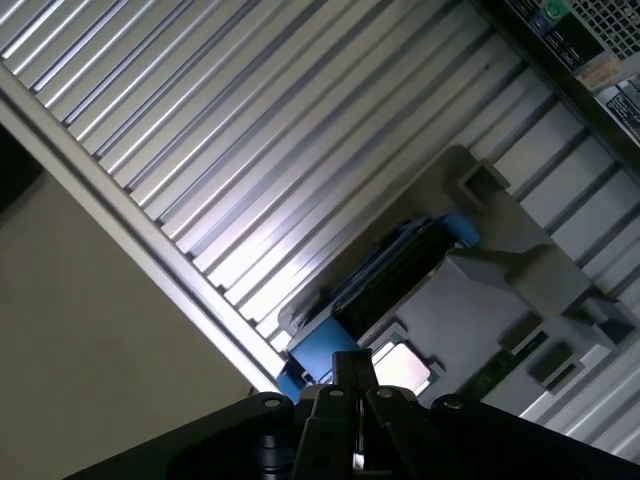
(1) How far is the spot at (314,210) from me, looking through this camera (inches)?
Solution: Roughly 13.7in.
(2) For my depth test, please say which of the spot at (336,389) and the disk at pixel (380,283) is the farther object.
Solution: The disk at pixel (380,283), I'd say.
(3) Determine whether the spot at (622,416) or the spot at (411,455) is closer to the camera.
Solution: Pretty sure it's the spot at (411,455).
